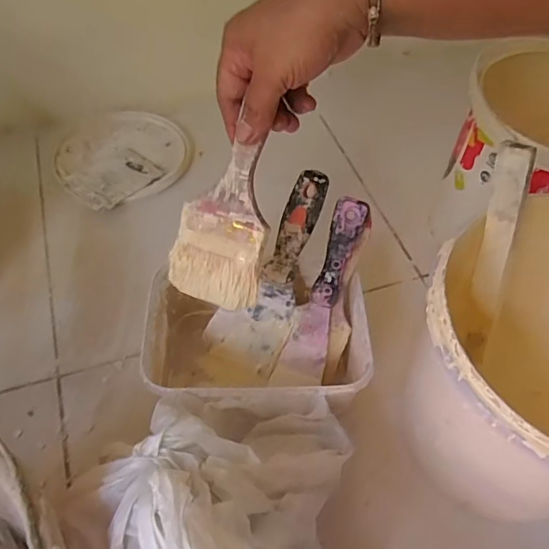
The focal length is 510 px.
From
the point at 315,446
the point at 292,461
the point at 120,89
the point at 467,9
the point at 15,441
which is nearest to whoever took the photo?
the point at 467,9

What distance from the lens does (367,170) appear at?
26.01 inches

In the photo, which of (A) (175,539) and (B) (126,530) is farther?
(B) (126,530)

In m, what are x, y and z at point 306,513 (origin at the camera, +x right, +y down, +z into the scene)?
(0.020, 0.151, 0.320)

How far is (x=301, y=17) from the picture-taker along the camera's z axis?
285 millimetres

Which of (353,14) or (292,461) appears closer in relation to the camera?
(353,14)

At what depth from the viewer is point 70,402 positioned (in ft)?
1.575

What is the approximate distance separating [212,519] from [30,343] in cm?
32.3

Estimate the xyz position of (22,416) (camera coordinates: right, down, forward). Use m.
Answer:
(-0.234, 0.132, 0.471)

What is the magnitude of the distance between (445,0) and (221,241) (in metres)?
0.211

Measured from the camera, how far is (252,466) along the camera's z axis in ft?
1.037

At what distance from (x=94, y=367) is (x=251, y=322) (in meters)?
0.163

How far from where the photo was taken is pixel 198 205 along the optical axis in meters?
0.379

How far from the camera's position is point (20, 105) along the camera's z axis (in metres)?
0.674

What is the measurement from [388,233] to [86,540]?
1.469ft

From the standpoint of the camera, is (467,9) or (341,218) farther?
(341,218)

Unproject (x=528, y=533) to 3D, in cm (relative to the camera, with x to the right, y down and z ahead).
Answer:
(21.1, 21.5, 42.1)

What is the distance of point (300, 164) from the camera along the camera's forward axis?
0.718 metres

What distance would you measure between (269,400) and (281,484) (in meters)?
0.086

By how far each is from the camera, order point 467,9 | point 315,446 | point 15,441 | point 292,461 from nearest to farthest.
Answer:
1. point 467,9
2. point 292,461
3. point 315,446
4. point 15,441

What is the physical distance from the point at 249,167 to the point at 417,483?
0.984 feet

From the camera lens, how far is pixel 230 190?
371 millimetres

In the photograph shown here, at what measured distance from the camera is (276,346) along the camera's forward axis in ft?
1.573
